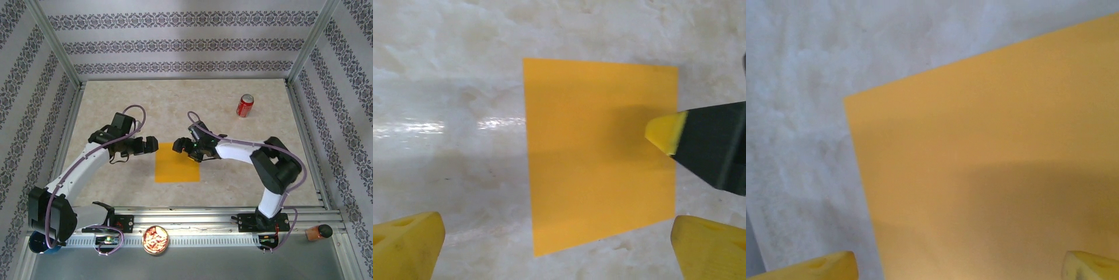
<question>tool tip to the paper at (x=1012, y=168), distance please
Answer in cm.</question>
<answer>I'd put it at 4.3 cm.</answer>
